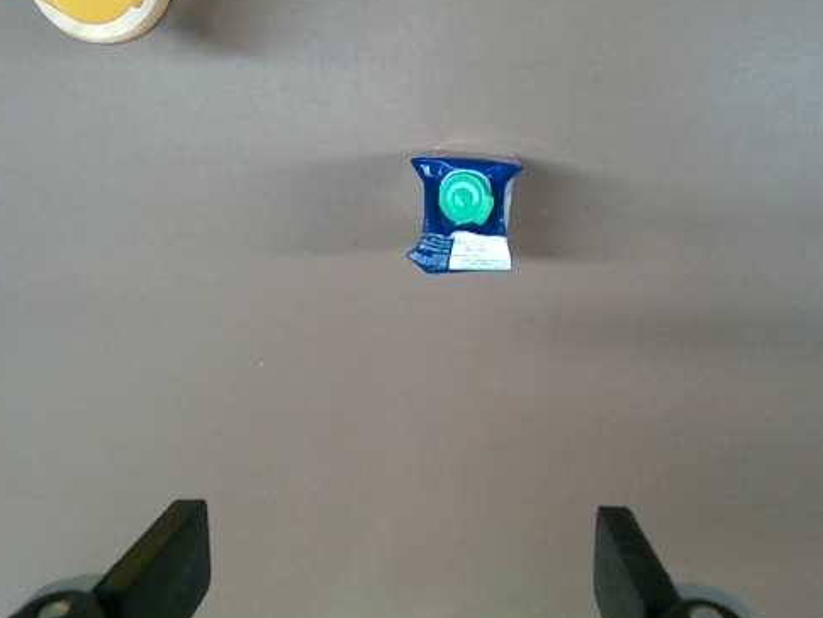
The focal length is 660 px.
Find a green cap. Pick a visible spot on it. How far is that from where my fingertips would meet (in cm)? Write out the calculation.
Where the fingertips would meet: pixel (403, 543), depth ≈ 16.4 cm
Green cap: pixel (467, 201), depth ≈ 40.0 cm
Forward = object depth − fingertip depth = 40.0 − 16.4 = 23.6 cm
Right of the fingertips ≈ 2.4 cm
Down from the fingertips ≈ -11.9 cm
Straight-line distance = √(forward² + right² + down²) = √(23.6² + 2.4² + (-11.9)²) = 26.5 cm
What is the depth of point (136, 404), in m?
0.673
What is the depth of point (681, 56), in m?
0.563
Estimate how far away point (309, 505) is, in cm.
69.0
